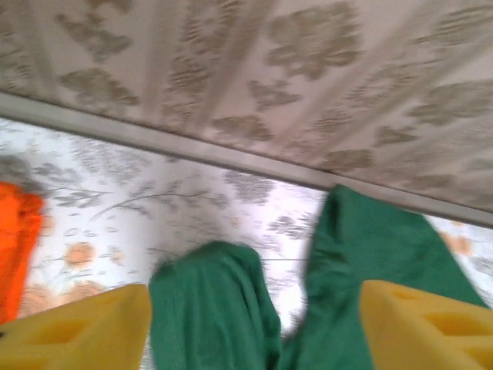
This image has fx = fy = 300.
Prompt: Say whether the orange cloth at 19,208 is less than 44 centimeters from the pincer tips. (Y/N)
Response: Y.

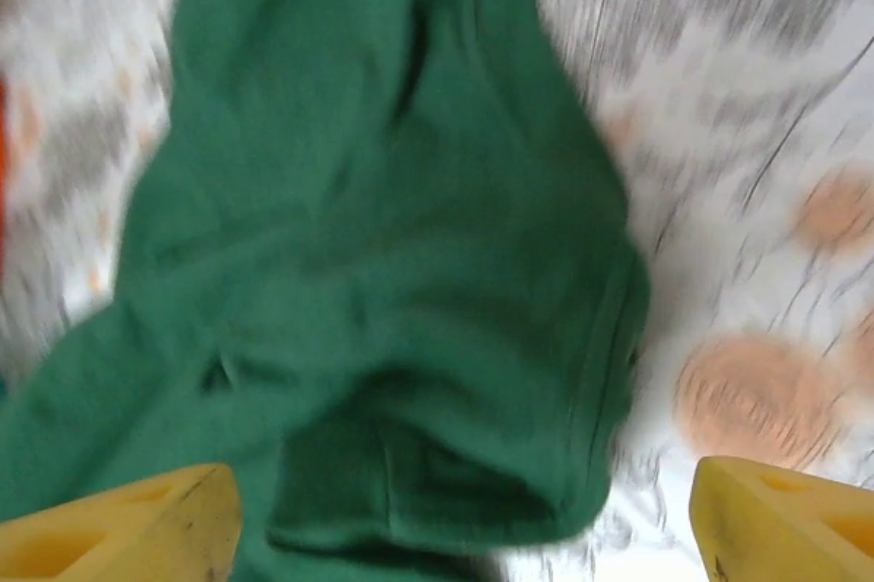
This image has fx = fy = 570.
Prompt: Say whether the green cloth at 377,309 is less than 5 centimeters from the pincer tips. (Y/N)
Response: N.

